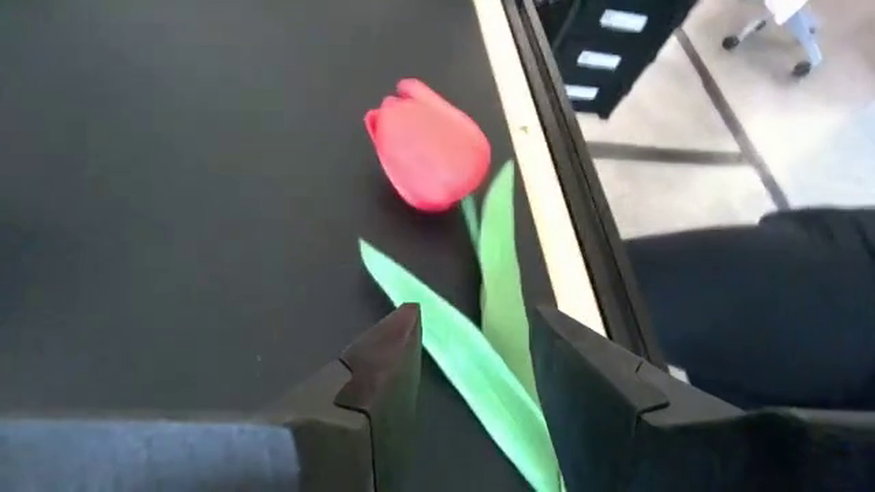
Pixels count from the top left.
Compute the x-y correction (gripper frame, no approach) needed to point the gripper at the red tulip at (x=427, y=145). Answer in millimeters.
left 15 millimeters / up 37 millimeters
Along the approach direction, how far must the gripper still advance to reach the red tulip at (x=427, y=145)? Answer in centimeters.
5.7 centimeters
